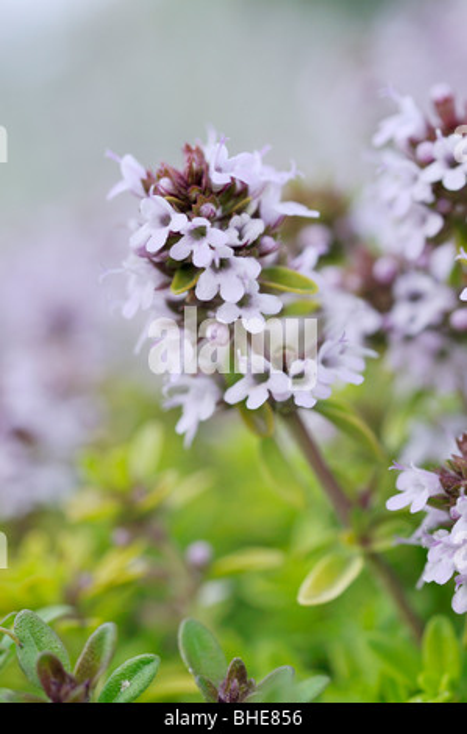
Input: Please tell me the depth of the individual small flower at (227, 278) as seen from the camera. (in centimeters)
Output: Roughly 10.8 centimeters from the viewpoint.
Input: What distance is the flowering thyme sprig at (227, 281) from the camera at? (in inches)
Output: Approximately 4.3 inches.
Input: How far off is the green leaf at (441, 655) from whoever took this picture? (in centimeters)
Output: 11.7 centimeters or so.
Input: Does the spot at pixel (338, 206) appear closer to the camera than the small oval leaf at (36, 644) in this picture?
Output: no
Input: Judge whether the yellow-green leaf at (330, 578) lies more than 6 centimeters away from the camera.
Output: yes
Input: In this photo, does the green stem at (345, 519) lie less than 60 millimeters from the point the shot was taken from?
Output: no
